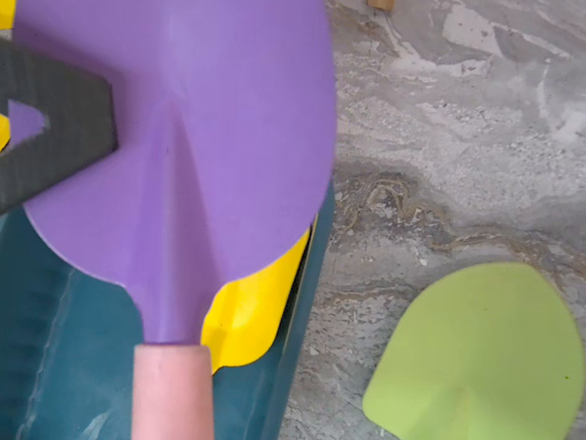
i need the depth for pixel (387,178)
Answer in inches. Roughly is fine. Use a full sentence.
Pixel (387,178) is at a depth of 10 inches.
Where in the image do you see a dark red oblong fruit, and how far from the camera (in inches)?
I'd need a view that shows the dark red oblong fruit, and this one doesn't.
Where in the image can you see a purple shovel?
(184,94)
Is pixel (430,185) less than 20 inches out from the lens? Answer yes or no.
yes
